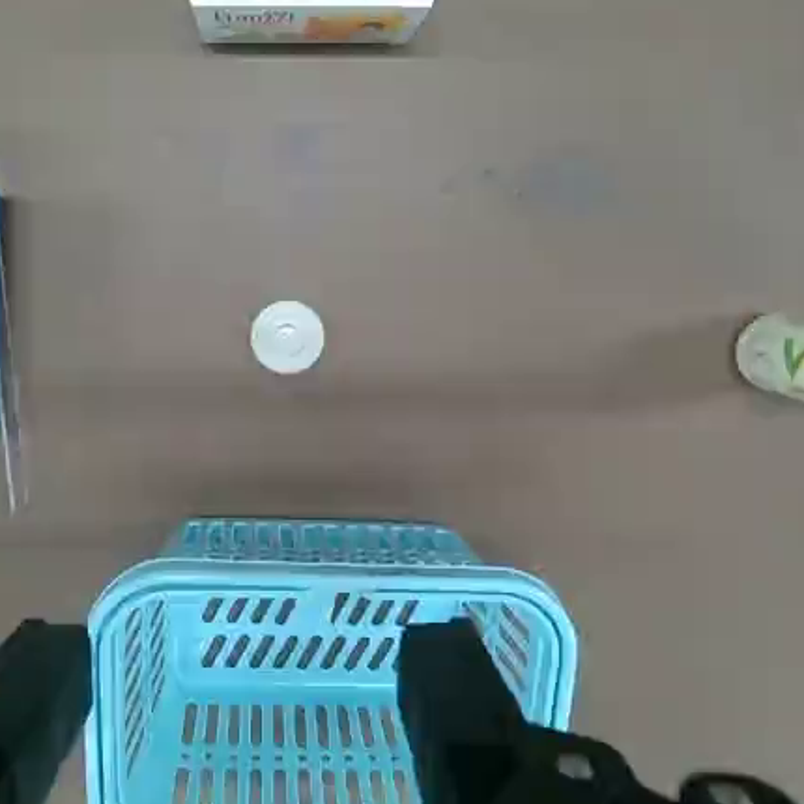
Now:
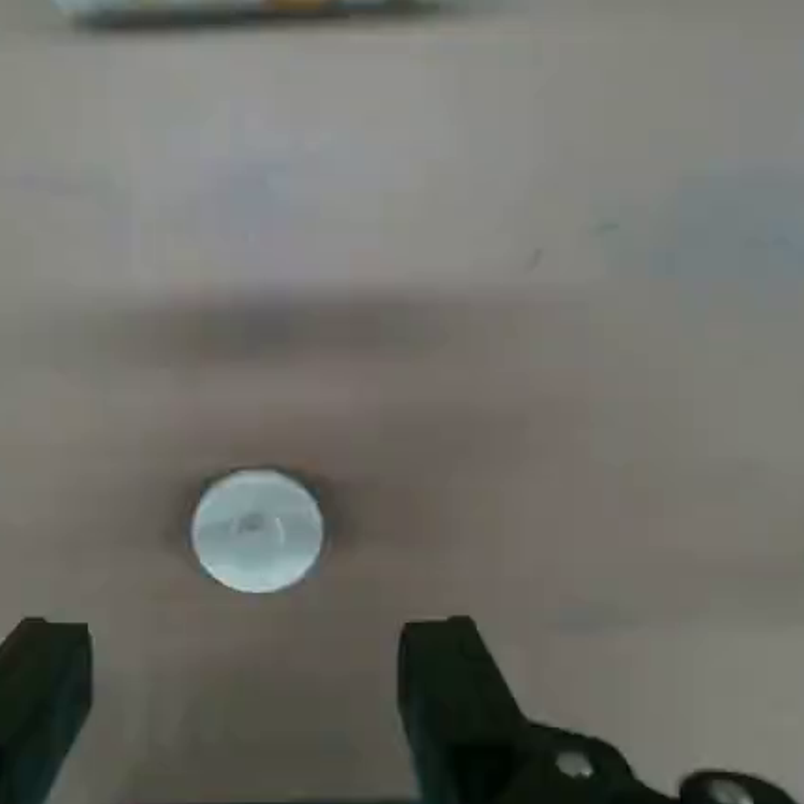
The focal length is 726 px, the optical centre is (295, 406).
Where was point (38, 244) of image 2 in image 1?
[176, 164]
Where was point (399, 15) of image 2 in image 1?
[380, 51]
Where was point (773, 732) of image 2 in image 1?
[587, 484]
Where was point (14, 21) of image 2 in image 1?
[174, 42]
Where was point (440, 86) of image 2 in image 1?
[400, 90]
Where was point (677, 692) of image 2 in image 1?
[530, 455]
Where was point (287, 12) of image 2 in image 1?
[320, 46]
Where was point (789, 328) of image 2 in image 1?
[591, 235]
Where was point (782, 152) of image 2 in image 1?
[585, 136]
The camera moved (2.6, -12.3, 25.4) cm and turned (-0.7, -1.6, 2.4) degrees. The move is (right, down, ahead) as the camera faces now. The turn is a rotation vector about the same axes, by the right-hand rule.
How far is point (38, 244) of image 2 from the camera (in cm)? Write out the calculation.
In image 1: (176, 164)
Lens distortion: small
Corrected for the turn = (176, 164) rotated by (0.7, 1.6, -2.4) degrees = (186, 160)
Disparity in x = 186 - 38 = 148 px
Pixels from centre = 186 - 295 = -109 px
Depth = (focal length * move right - pixels from centre * move ahead) / disparity = (726 * 2.6 - (-109) * 25.4) / 148 = (1887.6 - (-2768.6)) / 148 = 4656.2 / 148 = 31.5 cm
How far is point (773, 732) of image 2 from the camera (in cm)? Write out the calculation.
In image 1: (587, 484)
Lens distortion: small
Corrected for the turn = (587, 484) rotated by (0.7, 1.6, -2.4) degrees = (613, 463)
Disparity in y = 463 - 732 = -269 px
Pixels from centre = 463 - 406 = 57 px
Depth = (focal length * move down - pixels from centre * move ahead) / disparity = (726 * (-12.3) - 57 * 25.4) / (-269) = (-8929.8 - 1447.8) / (-269) = -10377.6 / (-269) = 38.6 cm
